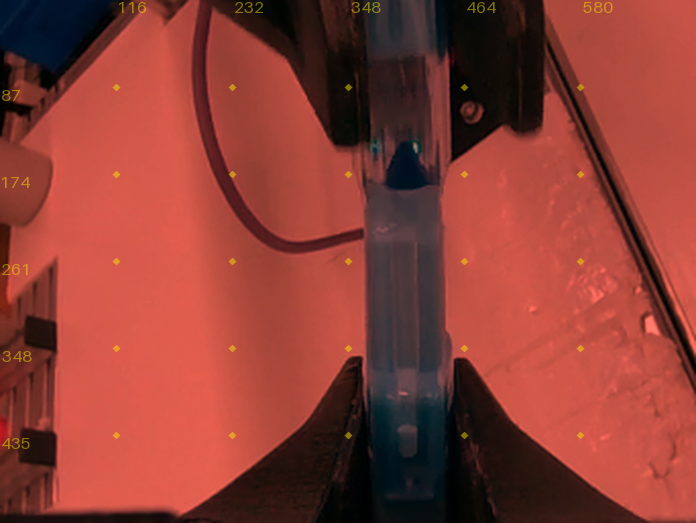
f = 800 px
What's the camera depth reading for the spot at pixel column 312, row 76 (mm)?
88 mm.
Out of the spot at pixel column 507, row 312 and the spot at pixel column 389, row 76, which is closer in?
The spot at pixel column 389, row 76.
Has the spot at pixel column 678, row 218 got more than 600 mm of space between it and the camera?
No.
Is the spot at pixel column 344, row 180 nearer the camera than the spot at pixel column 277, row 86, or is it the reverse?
The spot at pixel column 344, row 180.
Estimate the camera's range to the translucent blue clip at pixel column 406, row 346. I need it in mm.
109 mm.
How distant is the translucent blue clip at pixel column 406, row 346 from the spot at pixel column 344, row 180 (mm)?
423 mm.
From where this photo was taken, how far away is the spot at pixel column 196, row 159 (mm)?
662 mm.
